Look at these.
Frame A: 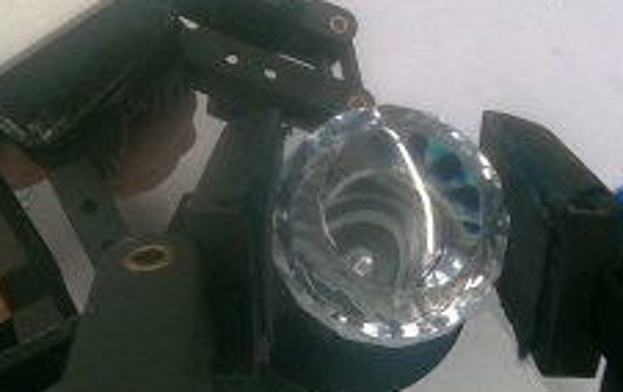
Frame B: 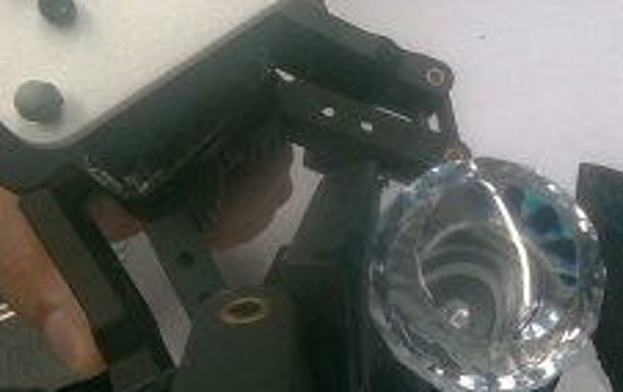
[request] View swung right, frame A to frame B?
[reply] no
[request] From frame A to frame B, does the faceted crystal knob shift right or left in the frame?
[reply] right
